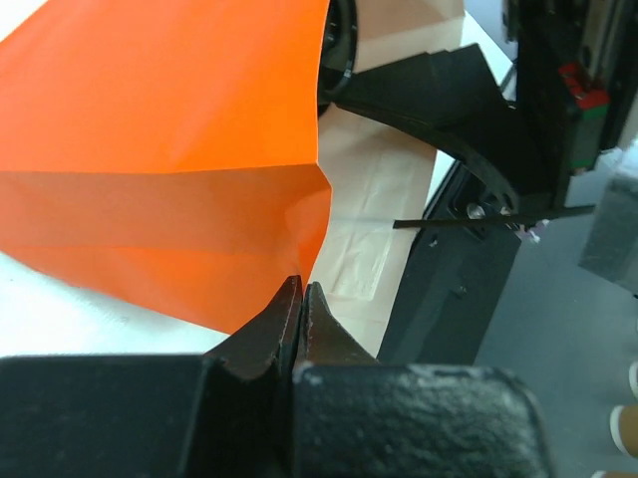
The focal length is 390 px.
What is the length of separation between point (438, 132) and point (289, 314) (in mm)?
111

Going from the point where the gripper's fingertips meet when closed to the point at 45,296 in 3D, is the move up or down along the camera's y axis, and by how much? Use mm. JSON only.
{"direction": "down", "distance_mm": 21}

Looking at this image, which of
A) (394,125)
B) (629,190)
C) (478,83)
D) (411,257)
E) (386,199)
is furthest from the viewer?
(411,257)

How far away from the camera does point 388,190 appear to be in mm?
211

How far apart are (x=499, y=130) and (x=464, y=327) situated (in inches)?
13.63

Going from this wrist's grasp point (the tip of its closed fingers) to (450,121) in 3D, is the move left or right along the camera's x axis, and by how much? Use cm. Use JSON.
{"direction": "right", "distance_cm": 6.1}

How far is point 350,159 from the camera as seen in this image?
0.217 metres

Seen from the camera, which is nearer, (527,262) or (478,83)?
(478,83)

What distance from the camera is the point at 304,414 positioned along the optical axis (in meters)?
0.030

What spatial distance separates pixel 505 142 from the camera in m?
0.151

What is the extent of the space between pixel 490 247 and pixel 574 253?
0.183m

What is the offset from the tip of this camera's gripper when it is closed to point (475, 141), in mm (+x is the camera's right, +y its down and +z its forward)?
(69, -58, 8)

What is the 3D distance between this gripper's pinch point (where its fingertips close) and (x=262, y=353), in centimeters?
7.1

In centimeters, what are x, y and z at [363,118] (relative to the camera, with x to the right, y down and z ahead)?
(2.5, -6.8, 21.3)

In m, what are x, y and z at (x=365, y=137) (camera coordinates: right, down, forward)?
(0.026, -0.058, 0.214)

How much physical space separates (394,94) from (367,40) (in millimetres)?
39

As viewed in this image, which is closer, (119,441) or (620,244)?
(119,441)

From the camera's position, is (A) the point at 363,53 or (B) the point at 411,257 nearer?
(A) the point at 363,53

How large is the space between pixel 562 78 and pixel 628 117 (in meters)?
0.021

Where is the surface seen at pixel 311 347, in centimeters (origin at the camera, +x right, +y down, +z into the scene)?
(-0.1, 2.2, 8.2)

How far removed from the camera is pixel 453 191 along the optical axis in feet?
1.641

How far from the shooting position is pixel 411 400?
0.102ft

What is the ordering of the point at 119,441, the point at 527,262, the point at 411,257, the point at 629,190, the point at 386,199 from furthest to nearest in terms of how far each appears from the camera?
the point at 527,262, the point at 411,257, the point at 386,199, the point at 629,190, the point at 119,441

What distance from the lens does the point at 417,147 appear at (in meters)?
0.207

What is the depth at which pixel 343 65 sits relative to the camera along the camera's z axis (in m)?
0.196

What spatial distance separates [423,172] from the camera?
20.4cm

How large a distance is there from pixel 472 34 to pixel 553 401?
56.4cm
